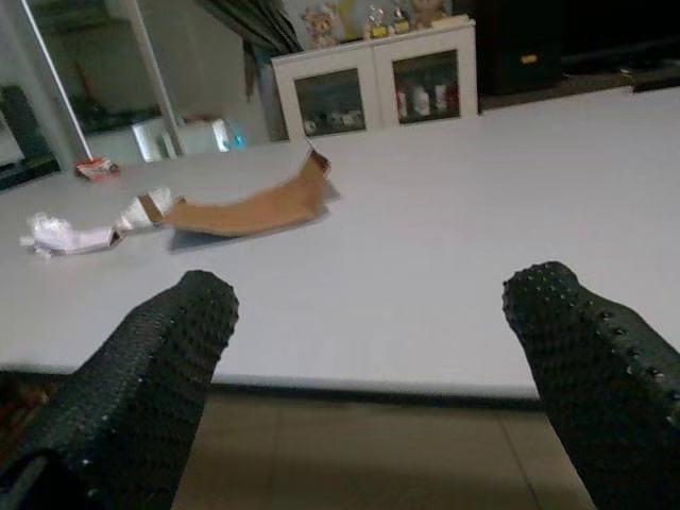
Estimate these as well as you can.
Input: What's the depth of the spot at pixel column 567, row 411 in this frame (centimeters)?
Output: Around 7.8cm.
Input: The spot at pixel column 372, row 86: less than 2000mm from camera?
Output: Yes
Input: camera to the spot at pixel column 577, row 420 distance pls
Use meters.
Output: About 0.075m from the camera.
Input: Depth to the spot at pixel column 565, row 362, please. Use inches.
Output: The camera is 3.1in from the spot at pixel column 565, row 362.
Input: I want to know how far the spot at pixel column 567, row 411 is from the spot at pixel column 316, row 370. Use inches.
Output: Straight line: 6.4in.
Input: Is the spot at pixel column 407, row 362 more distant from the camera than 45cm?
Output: No
